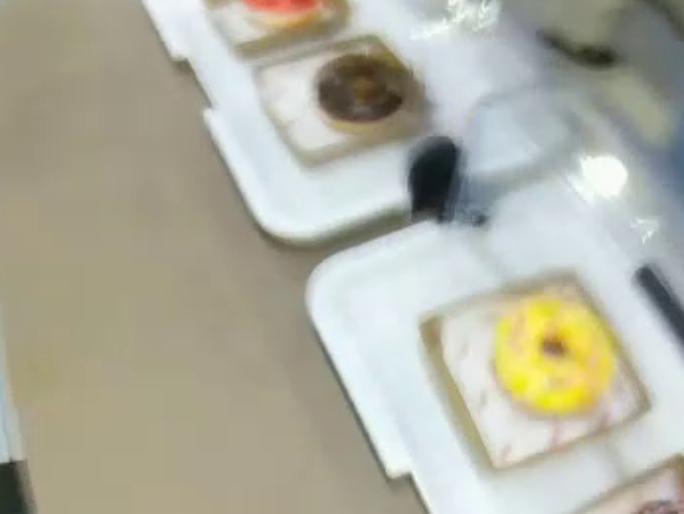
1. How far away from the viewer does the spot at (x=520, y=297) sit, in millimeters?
552 mm
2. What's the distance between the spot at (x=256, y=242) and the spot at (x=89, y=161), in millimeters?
205 mm
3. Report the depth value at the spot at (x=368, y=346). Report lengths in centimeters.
54.9 cm
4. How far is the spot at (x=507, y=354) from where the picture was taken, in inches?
20.6 in
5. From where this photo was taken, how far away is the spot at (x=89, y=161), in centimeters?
68.1 cm
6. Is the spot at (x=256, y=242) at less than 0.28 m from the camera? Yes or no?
No
